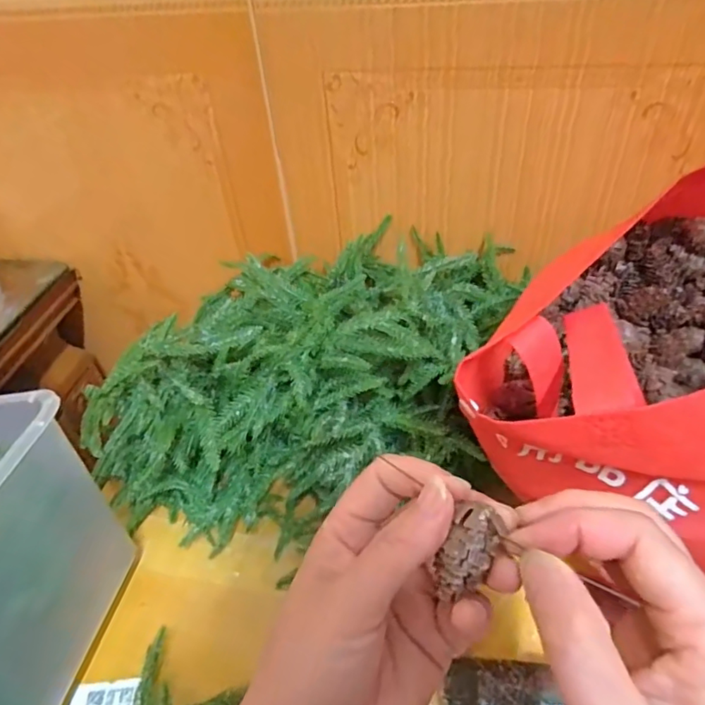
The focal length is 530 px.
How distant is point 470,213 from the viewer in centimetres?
53.7

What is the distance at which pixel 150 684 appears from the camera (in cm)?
34.0

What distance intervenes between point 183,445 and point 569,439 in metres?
0.285

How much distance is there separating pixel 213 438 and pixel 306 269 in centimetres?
23.6

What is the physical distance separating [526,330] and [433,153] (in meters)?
0.296

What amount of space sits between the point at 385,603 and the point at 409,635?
0.038 meters

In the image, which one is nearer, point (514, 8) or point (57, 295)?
point (514, 8)

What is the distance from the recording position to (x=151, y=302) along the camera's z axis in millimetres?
735

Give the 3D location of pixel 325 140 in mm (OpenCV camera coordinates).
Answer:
(-26, -205, 516)

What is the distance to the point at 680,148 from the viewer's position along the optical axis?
17.81 inches

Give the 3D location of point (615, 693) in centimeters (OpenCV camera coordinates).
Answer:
(7.3, 9.4, 14.7)

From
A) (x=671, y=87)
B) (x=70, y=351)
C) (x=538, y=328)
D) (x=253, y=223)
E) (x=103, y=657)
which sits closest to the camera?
(x=538, y=328)

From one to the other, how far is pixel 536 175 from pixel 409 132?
12.4 cm

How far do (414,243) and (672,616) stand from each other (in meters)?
0.457

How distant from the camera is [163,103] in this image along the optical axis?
533 millimetres

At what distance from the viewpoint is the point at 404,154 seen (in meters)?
0.510

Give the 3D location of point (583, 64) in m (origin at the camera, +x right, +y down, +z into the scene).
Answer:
(0.184, -0.230, 0.425)

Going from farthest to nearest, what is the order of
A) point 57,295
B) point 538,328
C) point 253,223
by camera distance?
point 57,295 → point 253,223 → point 538,328

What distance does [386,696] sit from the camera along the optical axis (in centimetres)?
19.2

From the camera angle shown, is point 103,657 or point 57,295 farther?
point 57,295

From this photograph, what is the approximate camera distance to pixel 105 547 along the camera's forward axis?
374 mm

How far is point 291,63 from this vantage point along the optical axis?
0.476 m

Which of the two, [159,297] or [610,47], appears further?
[159,297]
